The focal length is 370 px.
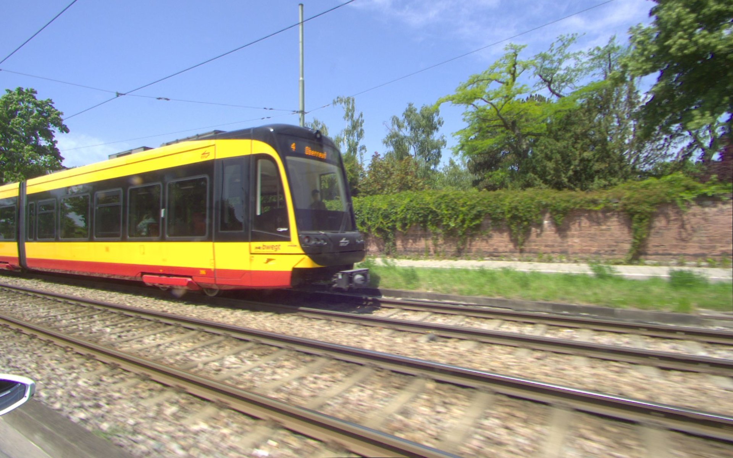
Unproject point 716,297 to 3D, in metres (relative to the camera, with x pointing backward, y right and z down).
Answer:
(-6.35, 5.93, 1.01)

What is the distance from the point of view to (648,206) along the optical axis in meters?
11.7

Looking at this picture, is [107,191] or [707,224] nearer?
[107,191]

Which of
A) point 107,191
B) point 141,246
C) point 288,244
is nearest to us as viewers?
point 288,244

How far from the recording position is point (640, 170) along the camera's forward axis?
21545 mm

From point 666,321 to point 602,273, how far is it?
2.78m

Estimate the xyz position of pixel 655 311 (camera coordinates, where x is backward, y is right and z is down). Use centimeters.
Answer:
(-604, 465, 116)

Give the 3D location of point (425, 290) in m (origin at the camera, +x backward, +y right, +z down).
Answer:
(-8.18, 1.28, 1.14)

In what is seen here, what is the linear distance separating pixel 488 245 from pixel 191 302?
414 inches

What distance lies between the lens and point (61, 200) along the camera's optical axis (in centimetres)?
1164

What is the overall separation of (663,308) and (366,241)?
508cm

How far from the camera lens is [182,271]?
806 centimetres

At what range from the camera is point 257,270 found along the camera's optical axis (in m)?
6.95

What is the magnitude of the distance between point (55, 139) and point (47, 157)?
321 inches

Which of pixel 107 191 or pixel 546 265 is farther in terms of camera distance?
pixel 546 265

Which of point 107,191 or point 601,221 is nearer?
point 107,191

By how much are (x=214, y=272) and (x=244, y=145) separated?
2472 mm

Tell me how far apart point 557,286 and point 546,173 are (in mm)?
18711

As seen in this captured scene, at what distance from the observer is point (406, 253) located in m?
16.0

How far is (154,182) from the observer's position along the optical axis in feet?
28.3

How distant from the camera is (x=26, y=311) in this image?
7896 millimetres

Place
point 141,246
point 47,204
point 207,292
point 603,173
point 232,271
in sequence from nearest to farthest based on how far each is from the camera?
point 232,271
point 207,292
point 141,246
point 47,204
point 603,173

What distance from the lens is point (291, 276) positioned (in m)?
6.62
